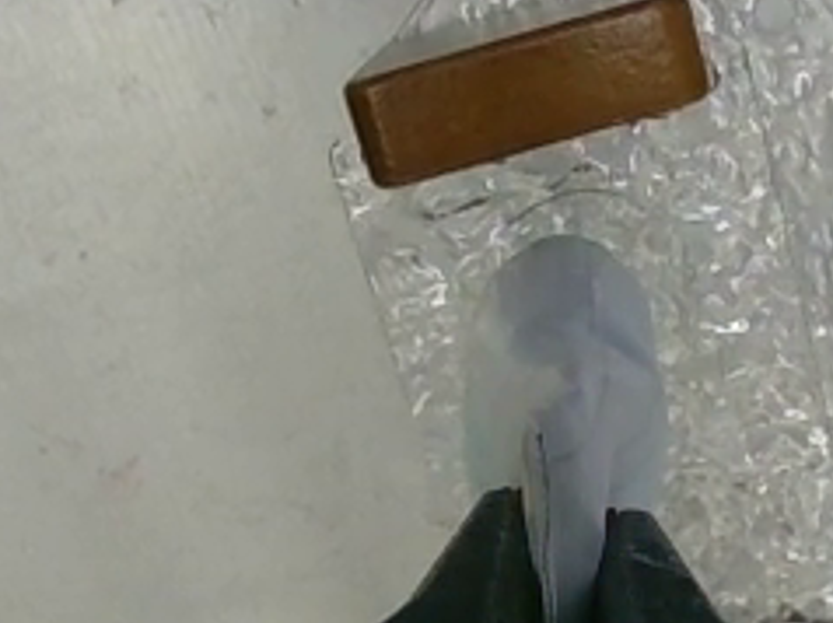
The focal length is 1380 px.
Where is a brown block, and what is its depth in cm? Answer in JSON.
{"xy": [530, 89], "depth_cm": 22.7}
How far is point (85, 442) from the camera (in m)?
0.331
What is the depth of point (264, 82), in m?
0.306
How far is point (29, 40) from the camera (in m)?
0.301
